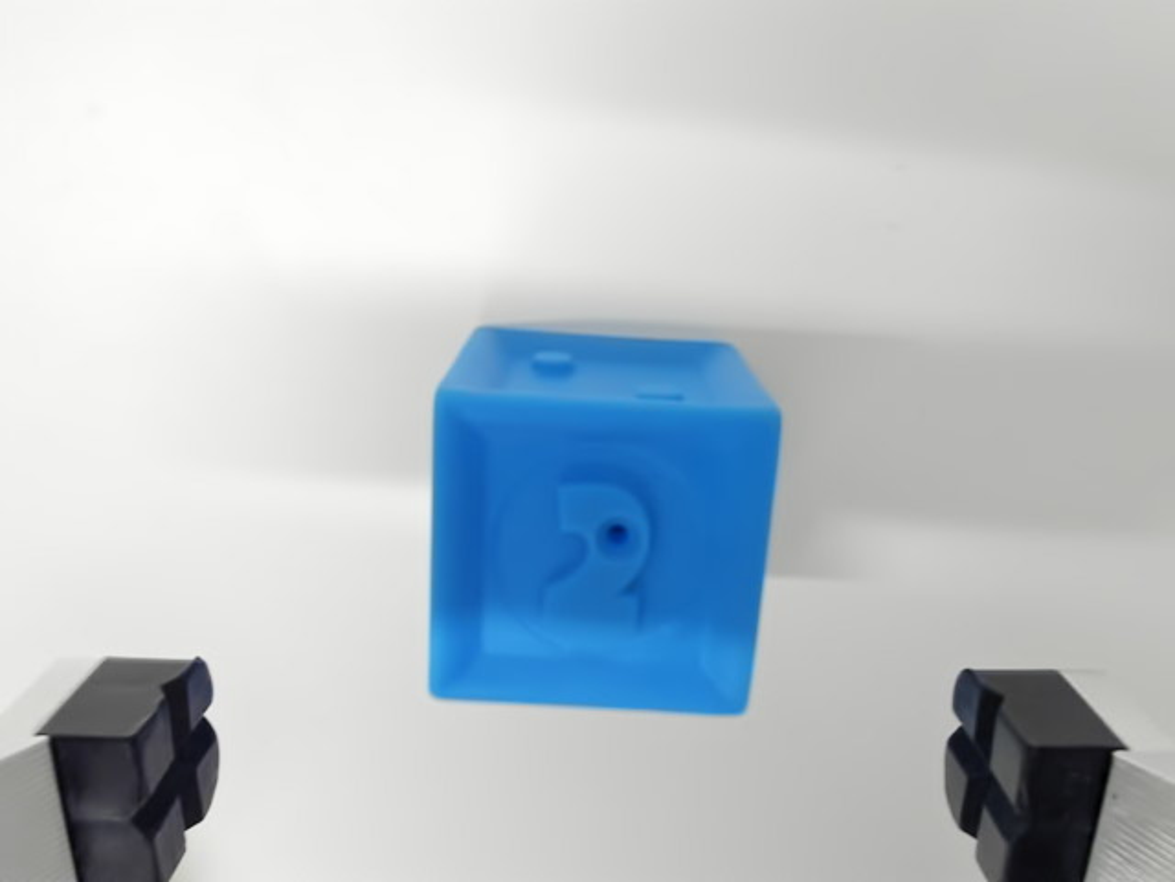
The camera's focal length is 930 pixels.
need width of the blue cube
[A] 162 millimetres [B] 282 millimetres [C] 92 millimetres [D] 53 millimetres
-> [D]
